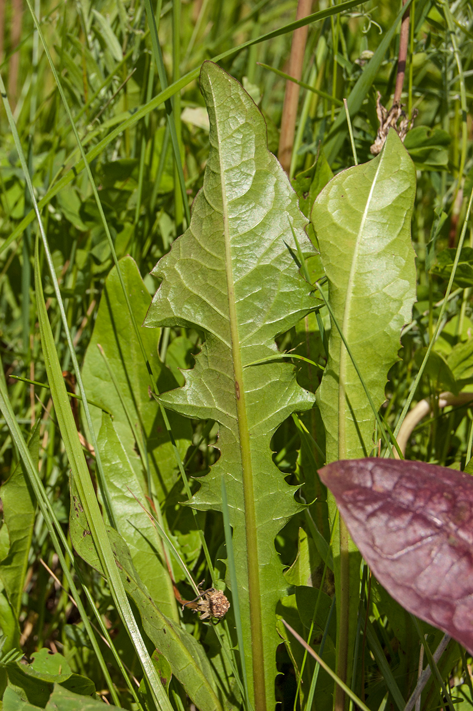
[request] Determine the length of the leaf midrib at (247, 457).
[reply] 19.1 centimetres
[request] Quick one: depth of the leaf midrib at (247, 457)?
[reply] 23.2 centimetres
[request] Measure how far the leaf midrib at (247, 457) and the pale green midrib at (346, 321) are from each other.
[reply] 5.2 centimetres
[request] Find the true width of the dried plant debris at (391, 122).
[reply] 1.3 centimetres
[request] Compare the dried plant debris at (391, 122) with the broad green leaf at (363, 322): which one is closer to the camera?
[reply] The broad green leaf
